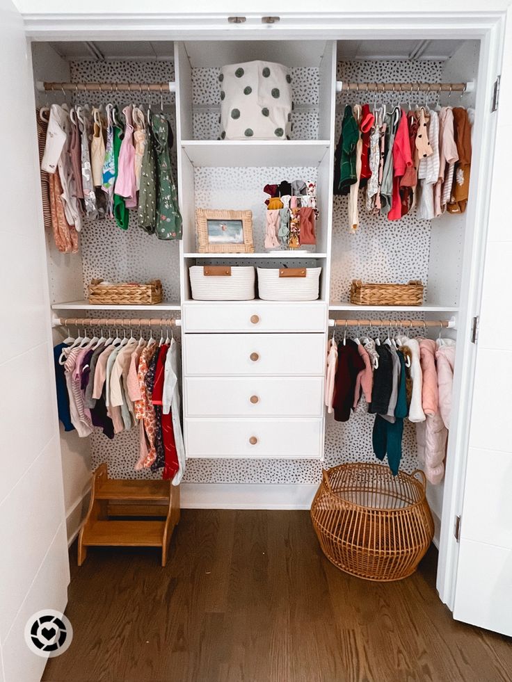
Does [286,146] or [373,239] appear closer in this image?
[286,146]

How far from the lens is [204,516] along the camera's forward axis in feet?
8.17

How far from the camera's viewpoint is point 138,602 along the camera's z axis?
1.86m

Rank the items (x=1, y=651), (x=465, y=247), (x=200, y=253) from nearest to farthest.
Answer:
(x=1, y=651), (x=465, y=247), (x=200, y=253)

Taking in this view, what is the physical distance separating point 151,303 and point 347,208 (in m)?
1.13

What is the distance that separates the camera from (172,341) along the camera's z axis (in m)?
2.12

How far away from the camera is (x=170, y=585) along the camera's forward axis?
6.45ft

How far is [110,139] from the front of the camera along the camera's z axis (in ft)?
6.24

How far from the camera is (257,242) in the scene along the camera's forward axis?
234 cm

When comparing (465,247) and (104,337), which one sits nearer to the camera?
(465,247)

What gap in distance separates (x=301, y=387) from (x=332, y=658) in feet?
3.42

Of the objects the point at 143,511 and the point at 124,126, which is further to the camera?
the point at 143,511

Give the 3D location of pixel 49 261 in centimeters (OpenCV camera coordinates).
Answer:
(-94, -36, 198)

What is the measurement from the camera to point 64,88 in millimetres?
1887

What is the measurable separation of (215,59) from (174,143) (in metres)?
0.44

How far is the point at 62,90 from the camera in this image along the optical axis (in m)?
1.89

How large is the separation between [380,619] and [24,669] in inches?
51.6

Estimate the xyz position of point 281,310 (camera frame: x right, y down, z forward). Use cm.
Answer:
(11, -14, 196)

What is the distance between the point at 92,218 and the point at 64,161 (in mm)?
264

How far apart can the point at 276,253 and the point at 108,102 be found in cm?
120

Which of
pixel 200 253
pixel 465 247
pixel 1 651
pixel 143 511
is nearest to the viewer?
pixel 1 651

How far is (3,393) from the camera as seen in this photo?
1.28m

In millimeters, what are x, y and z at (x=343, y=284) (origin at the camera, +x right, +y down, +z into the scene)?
(477, -308, 2387)
